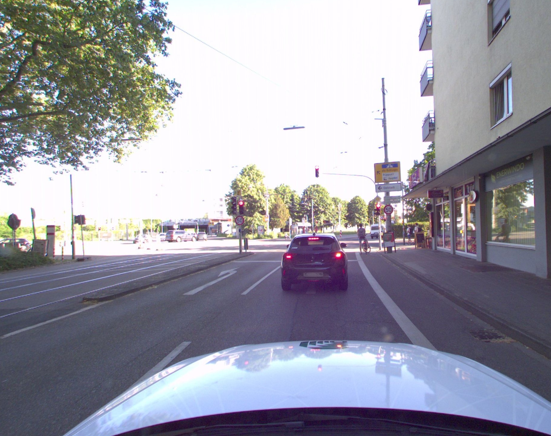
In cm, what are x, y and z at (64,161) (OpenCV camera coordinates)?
(-1500, -401, 2411)

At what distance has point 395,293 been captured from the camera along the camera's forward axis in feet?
21.1

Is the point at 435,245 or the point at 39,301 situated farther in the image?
the point at 435,245

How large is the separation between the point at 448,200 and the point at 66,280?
15697 millimetres

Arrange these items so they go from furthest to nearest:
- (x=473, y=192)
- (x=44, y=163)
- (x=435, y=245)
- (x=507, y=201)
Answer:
(x=44, y=163) → (x=435, y=245) → (x=473, y=192) → (x=507, y=201)

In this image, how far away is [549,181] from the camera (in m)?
6.11

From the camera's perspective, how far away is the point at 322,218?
252ft

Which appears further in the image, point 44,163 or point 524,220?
point 44,163

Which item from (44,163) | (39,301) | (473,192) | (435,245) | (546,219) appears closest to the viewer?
(546,219)

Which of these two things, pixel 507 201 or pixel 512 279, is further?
pixel 507 201

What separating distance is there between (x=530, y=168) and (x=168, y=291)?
10044 millimetres

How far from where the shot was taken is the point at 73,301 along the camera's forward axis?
23.5 ft

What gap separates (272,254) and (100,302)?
12203mm

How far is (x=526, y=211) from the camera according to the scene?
7.94 metres

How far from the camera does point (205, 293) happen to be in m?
7.29

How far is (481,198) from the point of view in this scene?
9.52 meters

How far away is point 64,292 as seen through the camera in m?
8.39

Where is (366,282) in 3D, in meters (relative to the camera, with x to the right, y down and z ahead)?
(2.61, 1.82, 7.89)

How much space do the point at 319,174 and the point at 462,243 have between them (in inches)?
440

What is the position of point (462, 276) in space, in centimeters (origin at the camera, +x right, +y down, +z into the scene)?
(508, 155, 712)

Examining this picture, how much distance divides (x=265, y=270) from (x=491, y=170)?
28.8ft

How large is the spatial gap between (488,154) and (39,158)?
30.7 m

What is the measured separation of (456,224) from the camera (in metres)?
12.3
